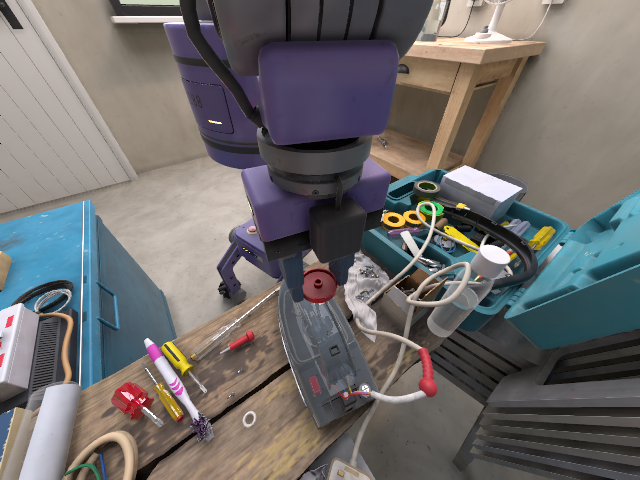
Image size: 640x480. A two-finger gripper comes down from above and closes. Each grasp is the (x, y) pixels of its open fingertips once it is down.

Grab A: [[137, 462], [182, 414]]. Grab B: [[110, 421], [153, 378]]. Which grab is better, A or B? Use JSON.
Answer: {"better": "B", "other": "off_balance"}

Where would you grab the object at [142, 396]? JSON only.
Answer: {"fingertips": [[119, 425], [158, 386]]}

